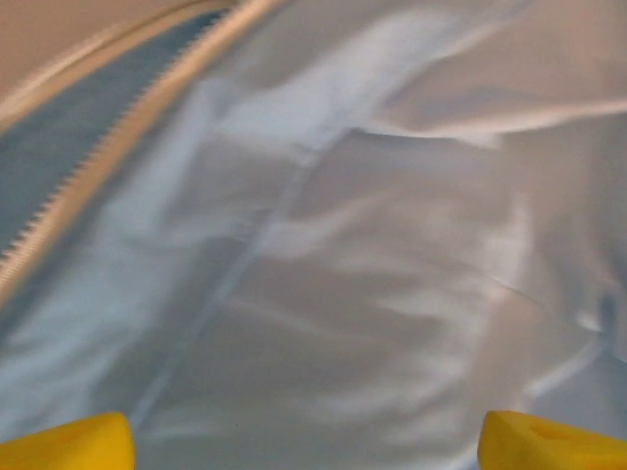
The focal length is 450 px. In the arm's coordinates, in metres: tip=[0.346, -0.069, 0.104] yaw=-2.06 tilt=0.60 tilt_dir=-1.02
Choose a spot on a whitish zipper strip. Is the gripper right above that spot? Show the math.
Whitish zipper strip: at (81, 183)
Spot straight below the gripper: (237, 376)
Error right in the picture ≈ -0.054 m
Error up in the picture ≈ 0.070 m
Picture right, in the arm's axes = (cos(yaw), sin(yaw)) = (cos(-2.06), sin(-2.06)) = (-0.470, -0.883)
Picture up, in the arm's axes = (-sin(yaw), cos(yaw)) = (0.883, -0.470)
Move = error right × picture right + error up × picture up = -0.054 × (-0.470, -0.883) + 0.070 × (0.883, -0.470) = (0.087, 0.015) m
Goal = tip + move = (0.346, -0.069) + (0.087, 0.015) = (0.433, -0.054) m
Length of the move = √(0.087² + 0.015²) = 0.088 m
Lined up (within 0.02 m)? 0.088 ≥ 0.02, so no
